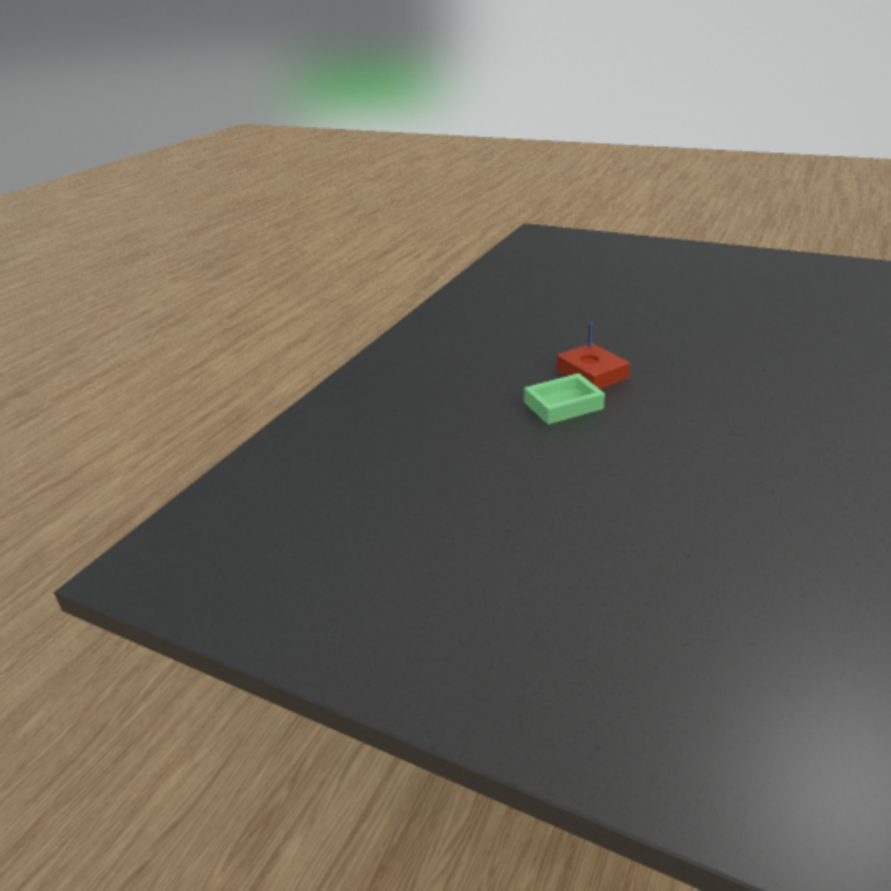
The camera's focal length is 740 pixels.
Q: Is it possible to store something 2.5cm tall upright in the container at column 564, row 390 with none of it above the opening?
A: No
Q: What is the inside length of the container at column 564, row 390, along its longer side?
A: 6.9cm
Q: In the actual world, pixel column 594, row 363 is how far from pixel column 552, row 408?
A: 13.4cm
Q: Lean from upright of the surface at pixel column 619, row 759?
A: 90 degrees
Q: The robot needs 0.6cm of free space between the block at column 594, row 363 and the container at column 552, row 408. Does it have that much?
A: Yes
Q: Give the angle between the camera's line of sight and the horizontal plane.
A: 33 degrees
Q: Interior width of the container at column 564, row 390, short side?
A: 4.7cm
